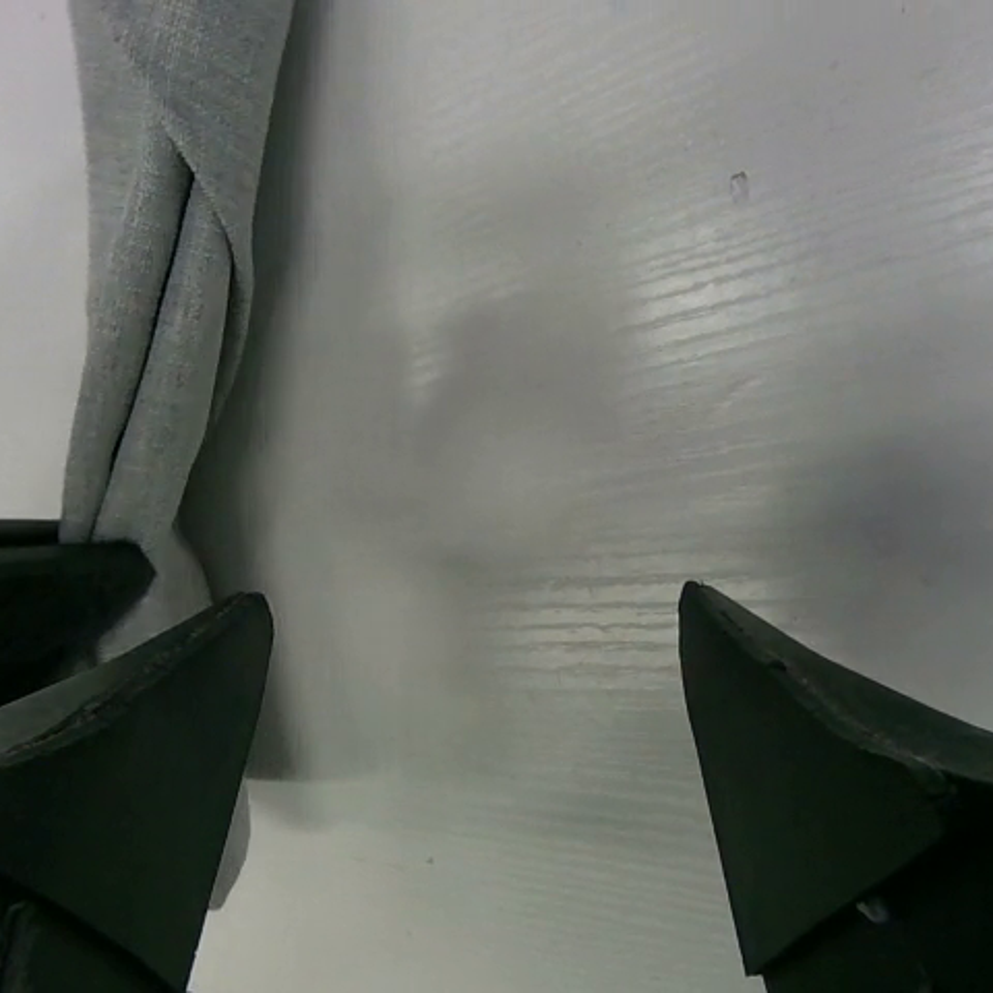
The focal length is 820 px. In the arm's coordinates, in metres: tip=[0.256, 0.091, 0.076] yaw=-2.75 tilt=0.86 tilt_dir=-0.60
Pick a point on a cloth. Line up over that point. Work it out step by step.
Cloth: pixel (166, 267)
Spot straight below the gripper: (597, 549)
Error right in the picture ≈ -0.100 m
Error up in the picture ≈ 0.068 m
Picture right, in the arm's axes = (cos(yaw), sin(yaw)) = (cos(-2.75), sin(-2.75)) = (-0.924, -0.382)
Picture up, in the arm's axes = (-sin(yaw), cos(yaw)) = (0.382, -0.924)
Move = error right × picture right + error up × picture up = -0.100 × (-0.924, -0.382) + 0.068 × (0.382, -0.924) = (0.118, -0.025) m
Target = tip + move = (0.256, 0.091) + (0.118, -0.025) = (0.374, 0.066) m
Distance to move = √(0.118² + (-0.025)²) = 0.121 m
Lined up before the move (within 0.02 m)? 0.121 ≥ 0.02, so no
